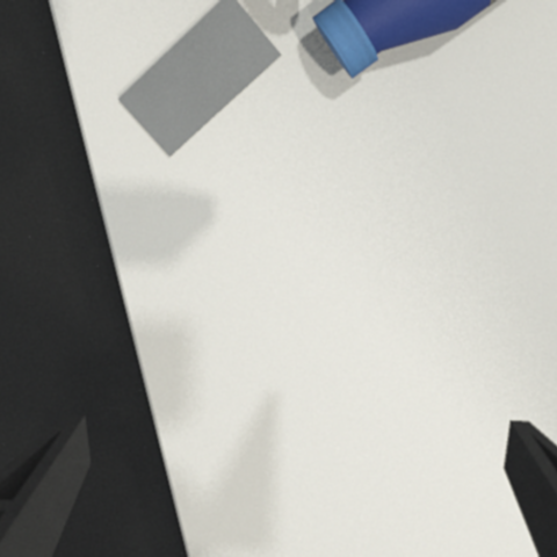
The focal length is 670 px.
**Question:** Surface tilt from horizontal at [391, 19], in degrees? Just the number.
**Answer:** 26

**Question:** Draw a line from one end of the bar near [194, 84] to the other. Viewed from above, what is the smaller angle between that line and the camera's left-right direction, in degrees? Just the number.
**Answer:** 41

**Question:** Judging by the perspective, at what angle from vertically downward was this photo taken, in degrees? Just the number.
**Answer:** 16

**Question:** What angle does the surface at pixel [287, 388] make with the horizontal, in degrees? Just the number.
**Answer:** 0

